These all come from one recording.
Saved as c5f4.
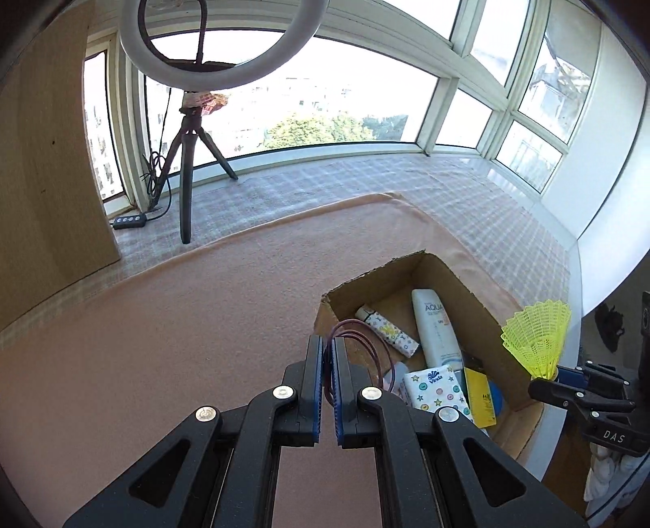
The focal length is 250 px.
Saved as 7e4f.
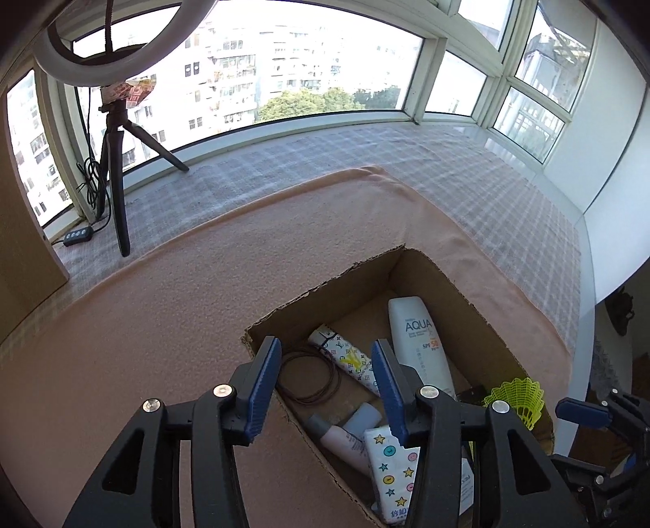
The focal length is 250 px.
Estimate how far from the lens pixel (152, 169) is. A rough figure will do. 0.33 m
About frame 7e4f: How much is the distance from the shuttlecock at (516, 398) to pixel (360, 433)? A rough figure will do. 0.14 m
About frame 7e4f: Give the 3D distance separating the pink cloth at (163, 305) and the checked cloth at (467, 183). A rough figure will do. 0.61 m
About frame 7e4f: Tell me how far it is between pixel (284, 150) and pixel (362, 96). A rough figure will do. 0.33 m
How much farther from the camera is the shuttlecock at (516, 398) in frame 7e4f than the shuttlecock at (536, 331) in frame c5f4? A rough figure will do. 0.03 m
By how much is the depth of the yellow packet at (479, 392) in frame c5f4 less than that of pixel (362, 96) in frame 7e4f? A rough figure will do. 0.33 m
